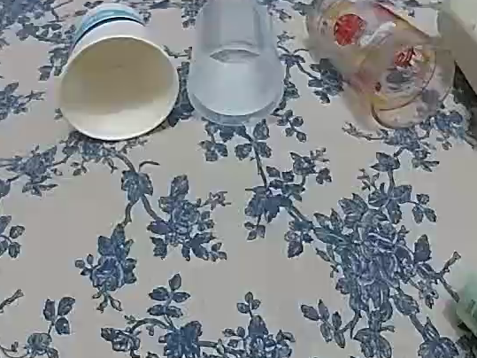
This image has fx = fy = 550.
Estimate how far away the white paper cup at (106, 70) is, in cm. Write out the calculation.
Real span ≈ 6.9 cm
Edge pixels: (68, 56), (177, 98)
Span in pixels = √((177 − 68)² + (98 − 56)²) = 117 px
Depth = focal length × real span / span in pixels = 550 × 6.9 / 117 = 32.4 cm
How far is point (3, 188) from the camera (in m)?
0.30
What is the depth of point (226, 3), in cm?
33.9
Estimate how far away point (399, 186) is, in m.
0.31
